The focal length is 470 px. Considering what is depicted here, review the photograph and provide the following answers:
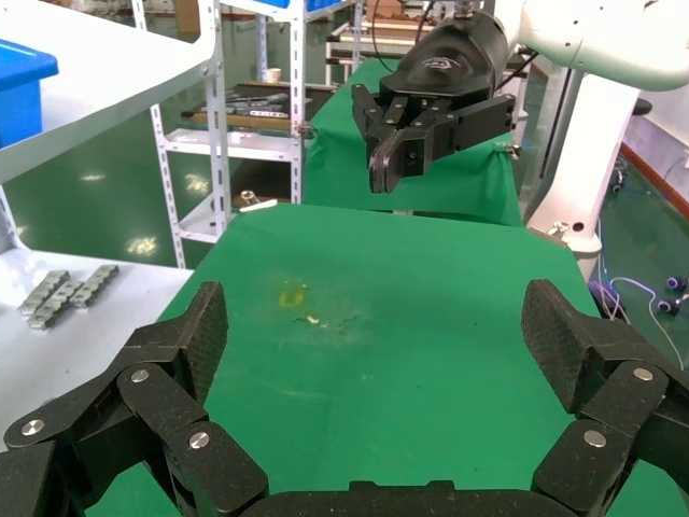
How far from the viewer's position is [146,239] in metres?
2.407

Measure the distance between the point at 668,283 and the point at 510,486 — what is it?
243.4cm

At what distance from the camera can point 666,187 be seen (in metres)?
3.218

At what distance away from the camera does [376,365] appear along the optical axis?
1.850 feet

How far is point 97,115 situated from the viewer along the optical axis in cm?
47.0

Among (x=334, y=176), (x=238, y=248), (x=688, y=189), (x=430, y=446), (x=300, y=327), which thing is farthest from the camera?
(x=688, y=189)

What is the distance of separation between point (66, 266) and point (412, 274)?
0.697 m

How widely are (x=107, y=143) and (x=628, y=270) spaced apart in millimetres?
3507

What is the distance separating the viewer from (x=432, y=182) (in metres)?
1.430

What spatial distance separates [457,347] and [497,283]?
17.3 centimetres

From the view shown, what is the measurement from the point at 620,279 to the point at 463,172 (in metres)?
1.471

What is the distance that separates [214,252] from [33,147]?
14.88 inches

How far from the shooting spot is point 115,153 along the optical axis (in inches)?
129.67

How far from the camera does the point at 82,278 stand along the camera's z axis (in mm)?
904

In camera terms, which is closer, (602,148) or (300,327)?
(300,327)

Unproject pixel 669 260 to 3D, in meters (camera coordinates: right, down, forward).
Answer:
(1.785, 0.009, 2.573)

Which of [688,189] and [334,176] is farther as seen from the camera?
[688,189]

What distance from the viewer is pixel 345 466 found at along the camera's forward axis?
447mm

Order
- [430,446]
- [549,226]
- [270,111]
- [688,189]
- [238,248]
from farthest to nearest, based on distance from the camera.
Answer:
1. [688,189]
2. [549,226]
3. [270,111]
4. [238,248]
5. [430,446]

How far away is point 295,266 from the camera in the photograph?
0.738 meters

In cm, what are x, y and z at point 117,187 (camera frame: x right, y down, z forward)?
(-139.4, -43.4, 286.0)

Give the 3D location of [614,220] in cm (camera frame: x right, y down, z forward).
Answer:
(168.5, -23.9, 293.1)

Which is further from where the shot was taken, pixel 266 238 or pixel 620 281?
pixel 620 281
